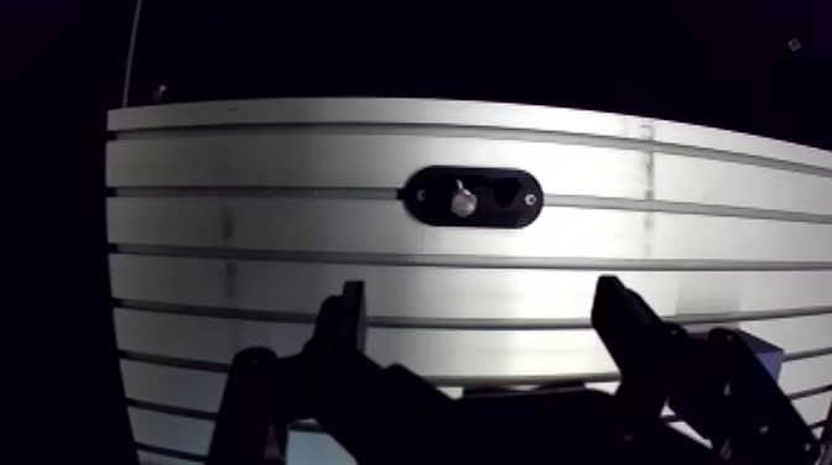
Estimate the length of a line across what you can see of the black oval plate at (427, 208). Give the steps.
True size ≈ 4.4 cm
Edge pixels: (470, 226), (472, 167)
Apparent size = √((472 − 470)² + (226 − 167)²) = 59 px
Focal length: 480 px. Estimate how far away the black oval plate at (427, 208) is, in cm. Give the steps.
Distance from the camera = focal length × true size ÷ apparent size = 480 × 4.4 ÷ 59 = 35.8 cm
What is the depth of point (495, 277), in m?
0.364
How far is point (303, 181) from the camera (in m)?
0.359
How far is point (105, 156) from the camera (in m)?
0.360
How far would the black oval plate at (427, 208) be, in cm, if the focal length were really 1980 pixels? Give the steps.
Distance from the camera = focal length × true size ÷ apparent size = 1980 × 4.4 ÷ 59 = 147.7 cm
